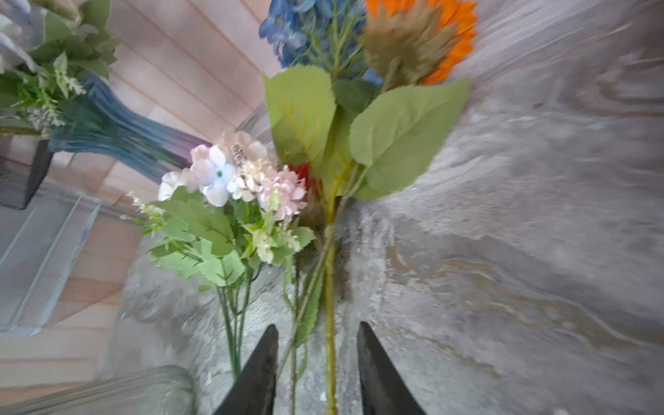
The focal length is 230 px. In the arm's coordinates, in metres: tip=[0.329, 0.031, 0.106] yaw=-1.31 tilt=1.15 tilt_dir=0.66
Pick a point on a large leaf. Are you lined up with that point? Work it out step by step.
Large leaf: pixel (402, 128)
Where the gripper would land if lowered vertically: (331, 338)
Gap right in the image ≈ 0.031 m
Gap up in the image ≈ 0.135 m
Image right, in the arm's axes = (cos(yaw), sin(yaw)) = (cos(-1.31), sin(-1.31)) = (0.258, -0.966)
Image up, in the arm's axes = (-sin(yaw), cos(yaw)) = (0.966, 0.258)
Move = gap right × image right + gap up × image up = 0.031 × (0.258, -0.966) + 0.135 × (0.966, 0.258) = (0.138, 0.005) m
New position = tip + move = (0.329, 0.031) + (0.138, 0.005) = (0.467, 0.036) m
Length of the move = √(0.138² + 0.005²) = 0.138 m
Lined up (within 0.02 m)? 0.138 ≥ 0.02, so no
